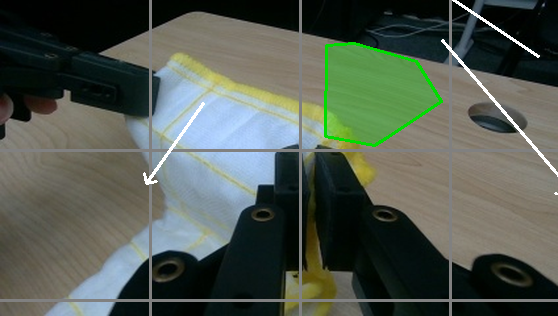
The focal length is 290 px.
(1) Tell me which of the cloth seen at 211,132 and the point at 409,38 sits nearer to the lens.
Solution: cloth seen at 211,132
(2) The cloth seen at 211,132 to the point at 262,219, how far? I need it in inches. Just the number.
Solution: 2.5
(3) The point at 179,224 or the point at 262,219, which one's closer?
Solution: point at 262,219
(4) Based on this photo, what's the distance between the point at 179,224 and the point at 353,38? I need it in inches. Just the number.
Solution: 69.9
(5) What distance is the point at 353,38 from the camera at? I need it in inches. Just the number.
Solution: 67.8
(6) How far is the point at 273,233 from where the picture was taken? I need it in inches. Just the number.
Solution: 2.5
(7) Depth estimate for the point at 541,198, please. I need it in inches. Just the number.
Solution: 8.5
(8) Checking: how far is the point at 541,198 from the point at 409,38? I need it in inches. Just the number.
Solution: 70.9
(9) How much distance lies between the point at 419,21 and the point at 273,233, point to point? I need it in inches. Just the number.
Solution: 88.9
